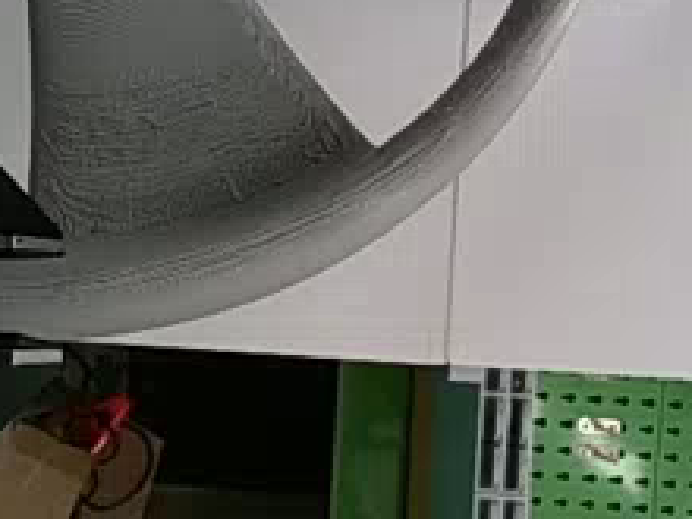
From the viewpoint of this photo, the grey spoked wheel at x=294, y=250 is 13.6 cm away.
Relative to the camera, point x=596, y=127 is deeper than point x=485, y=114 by 26.1 cm.
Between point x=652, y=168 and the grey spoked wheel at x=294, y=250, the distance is 33.5 cm.
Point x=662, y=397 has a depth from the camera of 125.4 cm.
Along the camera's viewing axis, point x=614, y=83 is 41.0 cm out.
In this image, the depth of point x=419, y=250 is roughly 40.7 cm.
